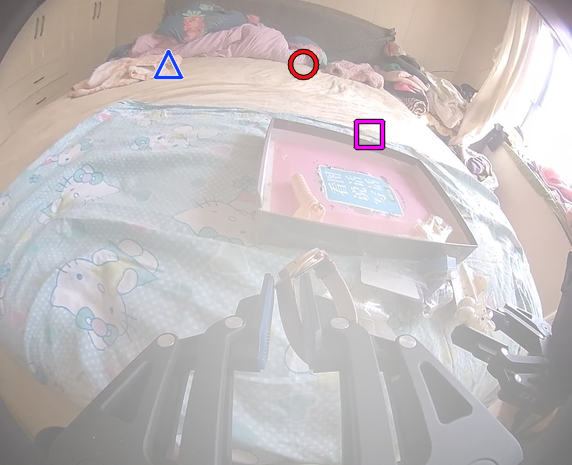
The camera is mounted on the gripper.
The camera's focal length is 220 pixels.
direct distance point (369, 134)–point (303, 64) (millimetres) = 1135
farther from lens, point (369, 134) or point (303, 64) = point (303, 64)
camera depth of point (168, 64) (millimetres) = 697
